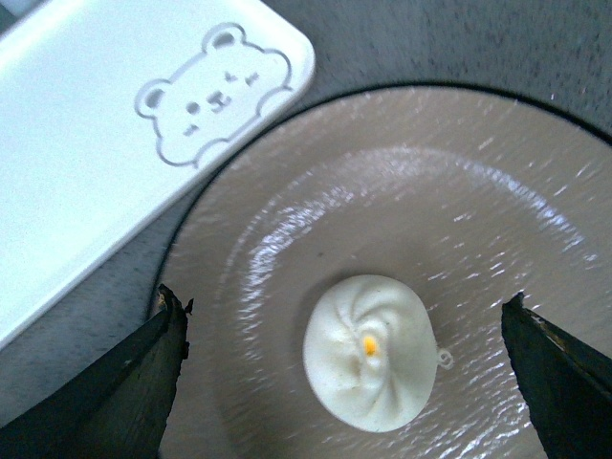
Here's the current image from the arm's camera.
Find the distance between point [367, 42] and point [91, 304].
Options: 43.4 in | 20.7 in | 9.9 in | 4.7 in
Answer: 9.9 in
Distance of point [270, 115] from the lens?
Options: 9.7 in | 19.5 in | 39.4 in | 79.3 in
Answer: 9.7 in
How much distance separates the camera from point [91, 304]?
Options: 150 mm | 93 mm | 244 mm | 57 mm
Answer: 244 mm
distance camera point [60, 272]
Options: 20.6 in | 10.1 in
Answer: 10.1 in
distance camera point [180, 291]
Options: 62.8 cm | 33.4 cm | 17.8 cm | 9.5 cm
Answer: 17.8 cm
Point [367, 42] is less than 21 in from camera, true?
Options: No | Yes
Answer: Yes
